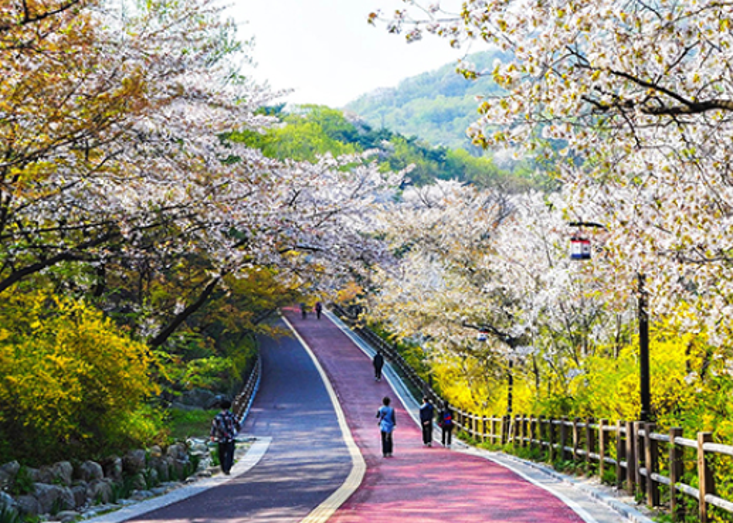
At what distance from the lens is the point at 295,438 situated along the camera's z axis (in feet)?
109

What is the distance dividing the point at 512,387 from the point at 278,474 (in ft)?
54.9

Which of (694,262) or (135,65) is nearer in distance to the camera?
(694,262)

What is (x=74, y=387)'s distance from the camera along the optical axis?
14.3 m

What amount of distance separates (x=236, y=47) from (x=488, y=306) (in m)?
17.6

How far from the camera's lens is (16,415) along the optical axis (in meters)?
13.6

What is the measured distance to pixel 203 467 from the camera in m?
23.6

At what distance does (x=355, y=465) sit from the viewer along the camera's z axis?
22.4 metres

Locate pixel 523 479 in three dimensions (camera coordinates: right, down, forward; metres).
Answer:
(3.16, 4.39, 18.74)

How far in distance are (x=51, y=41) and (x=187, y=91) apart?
5.12 m

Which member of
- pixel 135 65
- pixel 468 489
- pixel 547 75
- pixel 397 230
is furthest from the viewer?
pixel 397 230

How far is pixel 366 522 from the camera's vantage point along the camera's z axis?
458 inches

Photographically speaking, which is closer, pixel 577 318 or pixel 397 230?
pixel 577 318

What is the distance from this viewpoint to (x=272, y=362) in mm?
61247

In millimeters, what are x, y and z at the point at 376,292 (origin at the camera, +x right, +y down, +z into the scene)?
(668, 2085, 62476)

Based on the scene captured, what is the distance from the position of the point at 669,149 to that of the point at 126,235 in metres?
9.33

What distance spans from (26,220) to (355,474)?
878cm

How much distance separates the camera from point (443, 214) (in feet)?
157

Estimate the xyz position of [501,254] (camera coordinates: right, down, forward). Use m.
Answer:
(5.01, -0.26, 34.66)

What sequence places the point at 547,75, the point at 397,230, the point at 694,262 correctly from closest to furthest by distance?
the point at 547,75 < the point at 694,262 < the point at 397,230

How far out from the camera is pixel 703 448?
32.2ft

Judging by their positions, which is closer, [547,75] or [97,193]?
[547,75]

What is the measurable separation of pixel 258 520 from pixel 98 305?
44.9 ft
